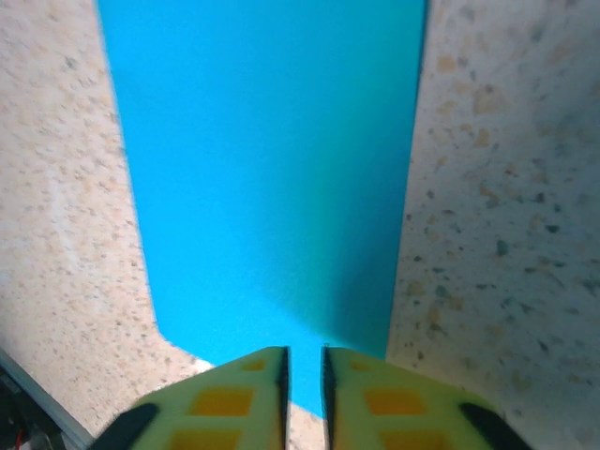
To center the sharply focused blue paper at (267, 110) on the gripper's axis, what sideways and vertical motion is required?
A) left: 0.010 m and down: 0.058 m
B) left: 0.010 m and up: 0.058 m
B) left: 0.010 m and up: 0.058 m
